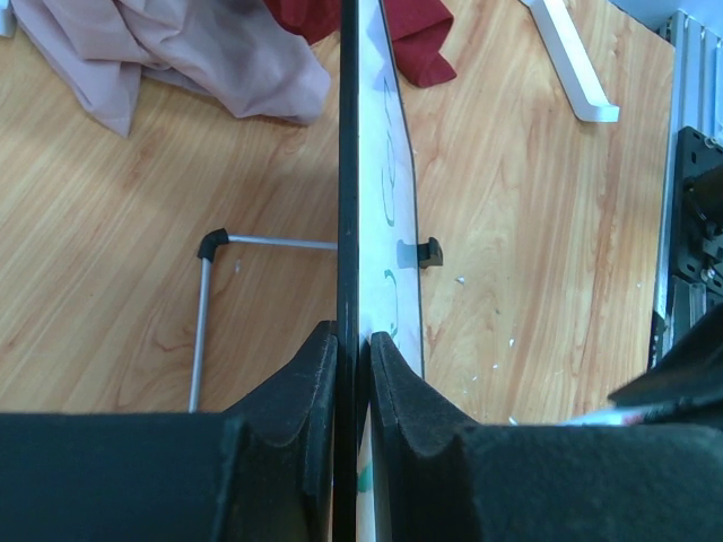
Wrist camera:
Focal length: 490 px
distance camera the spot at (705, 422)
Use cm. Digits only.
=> 19.7
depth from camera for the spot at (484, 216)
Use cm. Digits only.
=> 41.9
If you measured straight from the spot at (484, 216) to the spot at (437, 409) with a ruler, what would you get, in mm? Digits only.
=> 354
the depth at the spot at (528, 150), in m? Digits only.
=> 0.465
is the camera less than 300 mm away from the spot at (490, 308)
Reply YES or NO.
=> NO.
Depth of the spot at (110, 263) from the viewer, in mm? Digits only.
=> 298
